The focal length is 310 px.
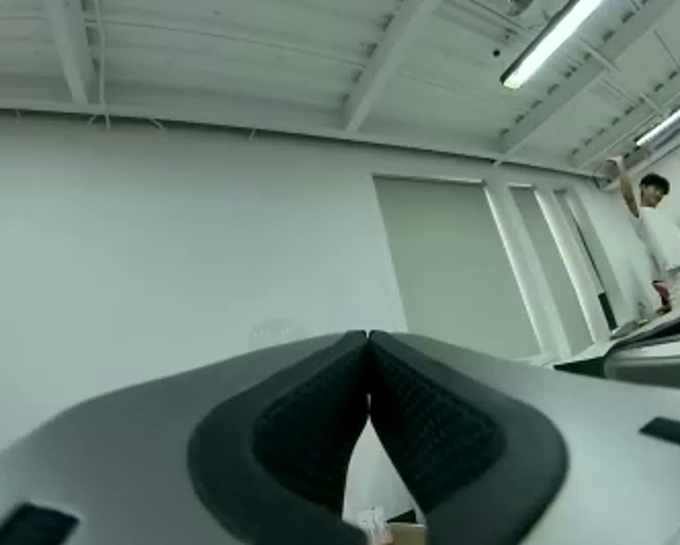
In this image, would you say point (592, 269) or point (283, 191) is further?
point (592, 269)

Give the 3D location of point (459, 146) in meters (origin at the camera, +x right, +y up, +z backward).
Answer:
(1.158, 1.161, -2.637)

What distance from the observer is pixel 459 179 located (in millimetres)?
2846

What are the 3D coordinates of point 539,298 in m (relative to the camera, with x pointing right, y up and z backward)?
(1.862, -0.335, -2.679)

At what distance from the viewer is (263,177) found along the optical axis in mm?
2054

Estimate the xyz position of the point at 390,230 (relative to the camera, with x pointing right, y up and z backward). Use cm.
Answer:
(40.2, 32.7, -245.2)

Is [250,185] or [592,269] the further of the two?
[592,269]

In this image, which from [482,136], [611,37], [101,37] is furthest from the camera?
[482,136]

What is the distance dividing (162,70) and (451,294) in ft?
8.895

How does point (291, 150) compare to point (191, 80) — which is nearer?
point (191, 80)

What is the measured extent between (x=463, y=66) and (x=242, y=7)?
1641 millimetres

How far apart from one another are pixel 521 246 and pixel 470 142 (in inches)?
46.24

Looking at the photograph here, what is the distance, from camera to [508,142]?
2786 millimetres

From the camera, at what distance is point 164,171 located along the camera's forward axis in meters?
1.819

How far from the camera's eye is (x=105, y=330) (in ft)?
4.939

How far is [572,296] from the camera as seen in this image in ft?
10.054

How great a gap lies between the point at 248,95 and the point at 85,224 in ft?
4.540

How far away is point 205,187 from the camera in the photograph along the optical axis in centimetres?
189.7

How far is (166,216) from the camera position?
1.766 m

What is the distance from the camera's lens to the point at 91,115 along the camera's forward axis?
1.694m

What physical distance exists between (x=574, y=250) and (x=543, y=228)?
1.604ft

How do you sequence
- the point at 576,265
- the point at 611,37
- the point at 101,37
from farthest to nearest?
the point at 576,265 → the point at 611,37 → the point at 101,37

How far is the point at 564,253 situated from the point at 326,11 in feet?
11.998
